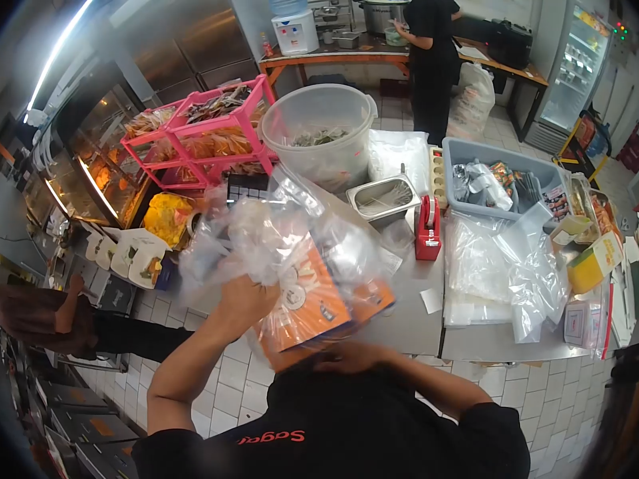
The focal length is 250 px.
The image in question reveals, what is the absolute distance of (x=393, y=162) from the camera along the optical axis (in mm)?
764

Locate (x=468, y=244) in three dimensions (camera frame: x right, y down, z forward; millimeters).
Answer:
(375, 13, 540)

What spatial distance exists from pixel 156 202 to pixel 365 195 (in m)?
0.776

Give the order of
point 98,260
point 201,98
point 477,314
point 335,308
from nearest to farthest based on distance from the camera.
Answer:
point 335,308, point 477,314, point 201,98, point 98,260

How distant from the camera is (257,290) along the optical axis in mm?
268

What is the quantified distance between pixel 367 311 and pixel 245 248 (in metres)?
0.189

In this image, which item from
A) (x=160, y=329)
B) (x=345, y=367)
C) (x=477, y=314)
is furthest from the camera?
(x=160, y=329)

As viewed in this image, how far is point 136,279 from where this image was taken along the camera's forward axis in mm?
779

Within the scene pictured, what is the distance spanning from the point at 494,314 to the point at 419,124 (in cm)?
161.5

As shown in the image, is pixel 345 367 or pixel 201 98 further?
pixel 201 98

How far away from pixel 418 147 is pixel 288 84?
72.74 inches

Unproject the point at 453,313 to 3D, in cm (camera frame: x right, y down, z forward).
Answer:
(32.7, 18.4, 51.9)

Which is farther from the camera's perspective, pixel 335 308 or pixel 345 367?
pixel 345 367

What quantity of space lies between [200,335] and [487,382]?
1.547 metres

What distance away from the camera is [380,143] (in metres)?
0.796

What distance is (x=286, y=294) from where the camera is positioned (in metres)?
0.317

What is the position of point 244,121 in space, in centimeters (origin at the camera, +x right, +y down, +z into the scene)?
(-18.4, -28.5, 53.0)

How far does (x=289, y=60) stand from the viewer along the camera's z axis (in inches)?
57.53

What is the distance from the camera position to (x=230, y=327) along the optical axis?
0.917 feet

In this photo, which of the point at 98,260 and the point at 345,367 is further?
the point at 98,260

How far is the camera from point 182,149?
0.666m

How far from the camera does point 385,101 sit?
2.178 meters

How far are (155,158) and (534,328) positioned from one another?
4.901 feet
